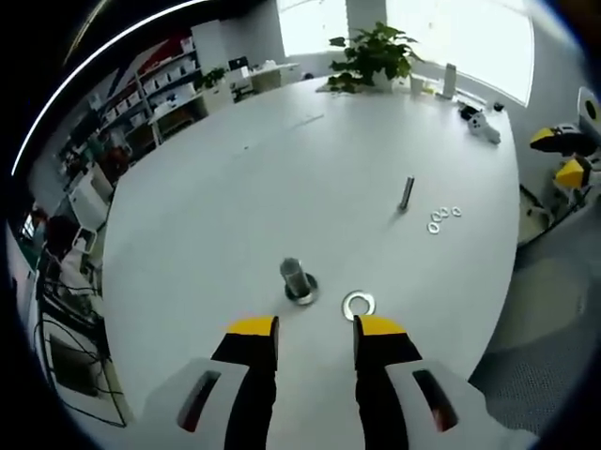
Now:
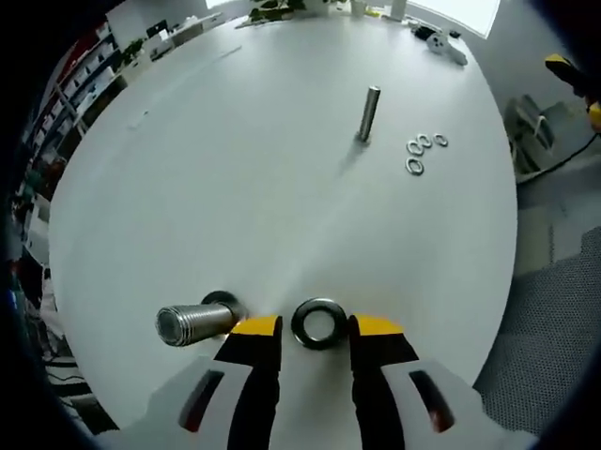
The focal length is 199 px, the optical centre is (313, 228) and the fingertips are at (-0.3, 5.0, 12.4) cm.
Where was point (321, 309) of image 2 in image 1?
[361, 298]
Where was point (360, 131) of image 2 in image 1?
[401, 202]
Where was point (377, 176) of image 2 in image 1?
[406, 232]
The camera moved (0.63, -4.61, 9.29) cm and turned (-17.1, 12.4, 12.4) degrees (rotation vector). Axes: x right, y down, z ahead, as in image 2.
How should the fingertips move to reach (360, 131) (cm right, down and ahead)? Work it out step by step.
Same point in image 1: (401, 202)
Lens distortion: too large to triangulate
Estimated depth ~ 16.3 cm
Right of the camera ~ 4.3 cm
Down from the camera ~ -8.9 cm
Offset = (right, down, depth) - fingertips = (4.3, -8.9, 16.3) - (-0.3, 5.0, 12.4) = (4.6, -13.9, 3.9) cm
Between the fingers? no
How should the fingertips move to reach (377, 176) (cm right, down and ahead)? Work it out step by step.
Same point in image 1: (406, 232)
Lens distortion: too large to triangulate
Estimated depth ~ 16.0 cm
Right of the camera ~ 5.5 cm
Down from the camera ~ -4.4 cm
Offset = (right, down, depth) - fingertips = (5.5, -4.4, 16.0) - (-0.3, 5.0, 12.4) = (5.8, -9.4, 3.6) cm
Between the fingers? no
